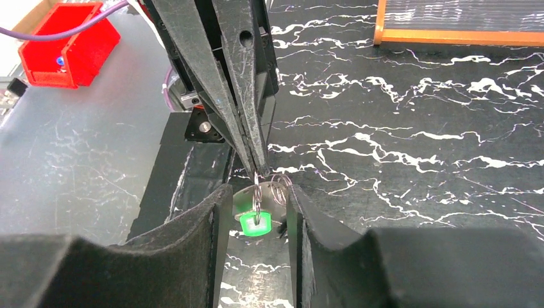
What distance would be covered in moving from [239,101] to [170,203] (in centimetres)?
28.9

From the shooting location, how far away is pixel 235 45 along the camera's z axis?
159 millimetres

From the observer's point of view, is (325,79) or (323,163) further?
(325,79)

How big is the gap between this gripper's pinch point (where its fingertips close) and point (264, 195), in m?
0.030

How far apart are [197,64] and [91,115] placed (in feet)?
1.536

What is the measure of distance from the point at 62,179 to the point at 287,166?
379mm

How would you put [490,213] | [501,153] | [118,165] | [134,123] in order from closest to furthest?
[490,213] → [501,153] → [118,165] → [134,123]

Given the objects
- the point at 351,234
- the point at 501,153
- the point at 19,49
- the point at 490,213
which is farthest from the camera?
the point at 19,49

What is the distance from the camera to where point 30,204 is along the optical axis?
450mm

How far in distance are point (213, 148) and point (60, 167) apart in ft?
0.908

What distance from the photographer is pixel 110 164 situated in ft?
1.494

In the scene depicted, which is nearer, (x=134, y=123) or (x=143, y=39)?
(x=134, y=123)

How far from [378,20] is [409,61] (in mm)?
83

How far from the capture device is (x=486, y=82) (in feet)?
1.312

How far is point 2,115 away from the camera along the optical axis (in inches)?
22.56

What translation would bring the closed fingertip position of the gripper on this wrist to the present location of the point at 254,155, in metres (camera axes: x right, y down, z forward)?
(-0.003, -0.018, 0.015)

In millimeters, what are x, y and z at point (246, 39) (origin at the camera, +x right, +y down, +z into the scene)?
(-16, -69, 162)

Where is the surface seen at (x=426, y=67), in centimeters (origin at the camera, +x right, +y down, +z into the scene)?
(24.0, -13.9, 43.1)

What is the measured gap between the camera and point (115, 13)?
26.23 inches

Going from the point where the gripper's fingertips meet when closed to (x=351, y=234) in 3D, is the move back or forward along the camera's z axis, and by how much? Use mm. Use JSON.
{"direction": "back", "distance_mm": 70}

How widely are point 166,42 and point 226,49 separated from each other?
0.154 ft

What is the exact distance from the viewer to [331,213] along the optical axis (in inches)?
13.91

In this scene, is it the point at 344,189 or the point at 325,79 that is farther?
the point at 325,79

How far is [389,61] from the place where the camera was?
0.449 meters

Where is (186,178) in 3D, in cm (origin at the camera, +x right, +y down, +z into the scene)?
(-12.9, 3.2, 41.7)

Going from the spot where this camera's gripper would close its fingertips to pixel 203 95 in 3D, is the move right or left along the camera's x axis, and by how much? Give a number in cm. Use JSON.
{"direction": "left", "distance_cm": 4.1}

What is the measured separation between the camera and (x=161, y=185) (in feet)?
1.367
